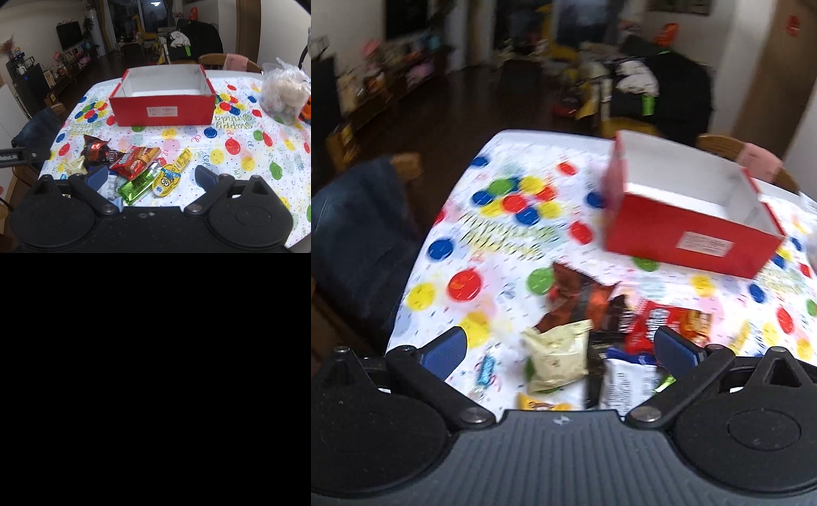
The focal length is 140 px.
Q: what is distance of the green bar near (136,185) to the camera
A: 11.3 inches
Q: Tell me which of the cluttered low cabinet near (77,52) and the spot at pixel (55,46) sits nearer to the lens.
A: the spot at pixel (55,46)
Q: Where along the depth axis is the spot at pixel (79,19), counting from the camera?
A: 115.6 inches
